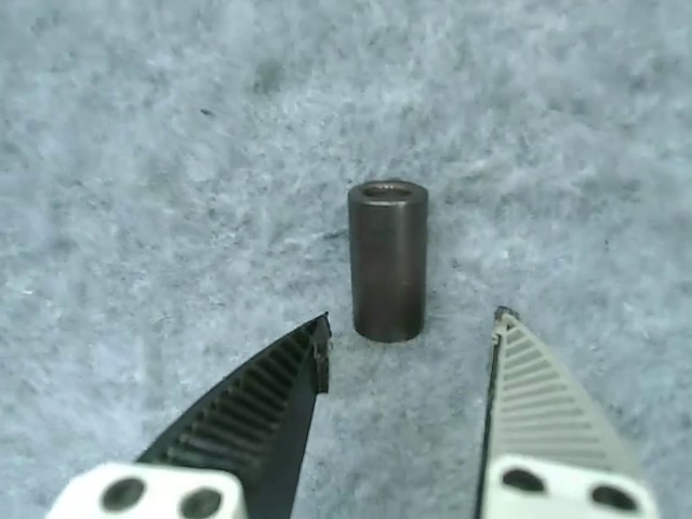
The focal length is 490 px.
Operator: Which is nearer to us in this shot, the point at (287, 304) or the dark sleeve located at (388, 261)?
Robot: The dark sleeve located at (388, 261)
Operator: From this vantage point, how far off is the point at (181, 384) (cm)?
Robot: Approx. 14.1 centimeters
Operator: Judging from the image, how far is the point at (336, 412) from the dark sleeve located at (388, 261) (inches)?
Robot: Approx. 2.3 inches
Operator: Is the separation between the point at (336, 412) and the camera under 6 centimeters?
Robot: No
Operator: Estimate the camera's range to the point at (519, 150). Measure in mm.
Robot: Approx. 108 millimeters
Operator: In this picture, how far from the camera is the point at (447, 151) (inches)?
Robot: Approx. 4.3 inches
